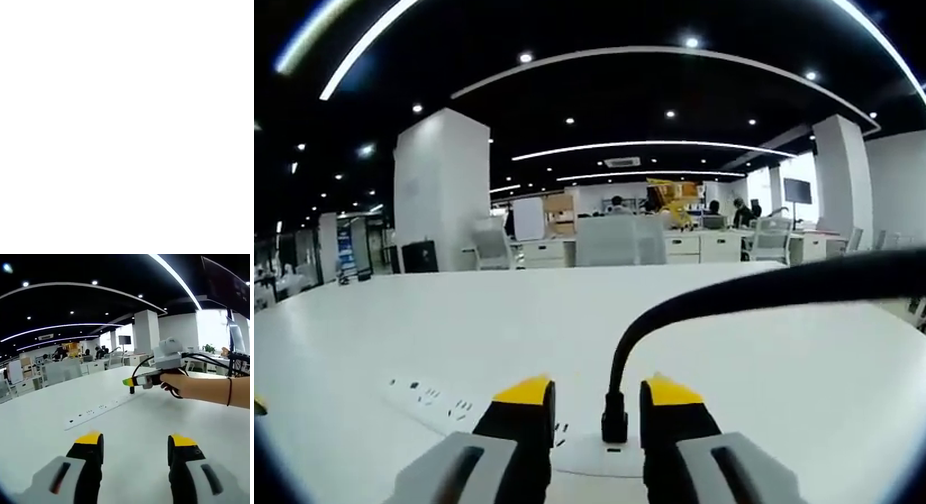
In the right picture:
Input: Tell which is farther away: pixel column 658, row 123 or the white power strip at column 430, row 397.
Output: pixel column 658, row 123
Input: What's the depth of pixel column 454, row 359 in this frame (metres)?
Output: 0.23 metres
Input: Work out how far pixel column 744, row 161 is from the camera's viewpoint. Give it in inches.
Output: 184 inches
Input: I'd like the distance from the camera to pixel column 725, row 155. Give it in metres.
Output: 4.69 metres
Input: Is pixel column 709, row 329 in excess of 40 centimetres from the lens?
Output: nope
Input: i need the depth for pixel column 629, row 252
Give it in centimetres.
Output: 119 centimetres
